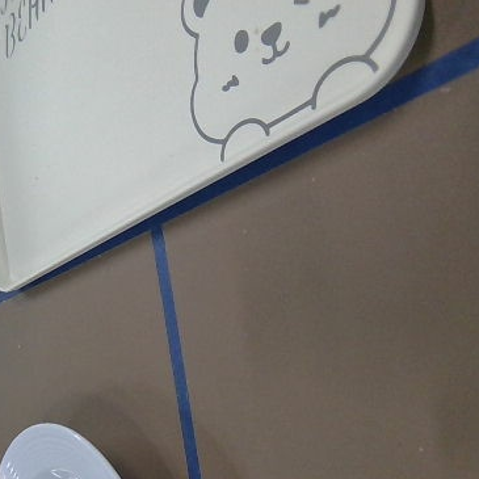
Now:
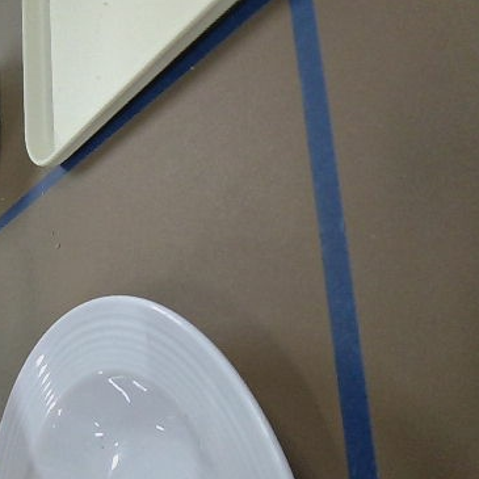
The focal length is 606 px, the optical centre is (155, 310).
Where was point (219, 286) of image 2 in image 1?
[126, 409]
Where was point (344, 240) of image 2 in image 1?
[188, 403]
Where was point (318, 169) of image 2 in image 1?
[173, 355]
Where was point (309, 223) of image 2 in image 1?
[171, 387]
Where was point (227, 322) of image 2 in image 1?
[132, 433]
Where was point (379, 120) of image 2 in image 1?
[201, 338]
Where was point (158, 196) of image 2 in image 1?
[85, 335]
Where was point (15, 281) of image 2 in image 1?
out of view
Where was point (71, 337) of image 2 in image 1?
[36, 440]
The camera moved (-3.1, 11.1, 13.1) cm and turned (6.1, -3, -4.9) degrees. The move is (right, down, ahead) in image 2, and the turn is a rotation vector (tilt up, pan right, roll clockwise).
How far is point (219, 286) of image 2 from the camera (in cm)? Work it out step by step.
Match in image 1: (126, 409)
Lens distortion: small
Corrected for the turn = (126, 409) rotated by (-6.1, 3, 4.9) degrees = (146, 475)
Parallax in y = 475 - 286 = 189 px
Pixels from centre = 475 - 310 = 165 px
Depth = (focal length * move down - pixels from centre * move ahead) / parallax = (606 * 11.1 - 165 * 13.1) / 189 = (6726.6 - 2161.5) / 189 = 4565.1 / 189 = 24.2 cm
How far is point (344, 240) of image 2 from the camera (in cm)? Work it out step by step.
Match in image 1: (188, 403)
Lens distortion: small
Corrected for the turn = (188, 403) rotated by (-6.1, 3, 4.9) degrees = (210, 475)
Parallax in y = 475 - 240 = 235 px
Pixels from centre = 475 - 310 = 165 px
Depth = (focal length * move down - pixels from centre * move ahead) / parallax = (606 * 11.1 - 165 * 13.1) / 235 = (6726.6 - 2161.5) / 235 = 4565.1 / 235 = 19.4 cm
